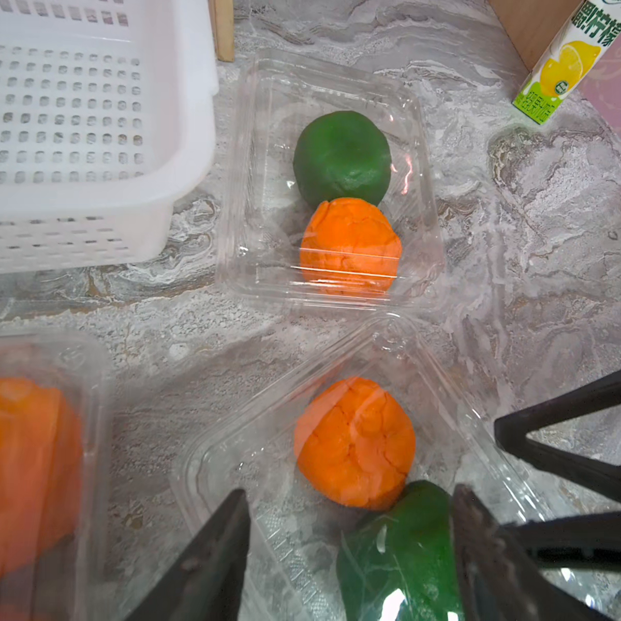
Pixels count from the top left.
### Can you tell me how I should move the hand, sideways, vertically and forward or back, to get to the container at x=291, y=89 in cm? Format: JSON Positive means right and down and forward.
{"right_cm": -5.6, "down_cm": -11.0, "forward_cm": 31.5}

### Alignment to the dark green fruit at x=343, y=149, two components please: lateral and vertical. (Unit: cm) Format: JSON Count right and down as positive.
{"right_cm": -0.6, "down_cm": -6.9}

### What's the depth to the dark green fruit at x=343, y=149 in cm? Format: JSON
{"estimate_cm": 23.7}

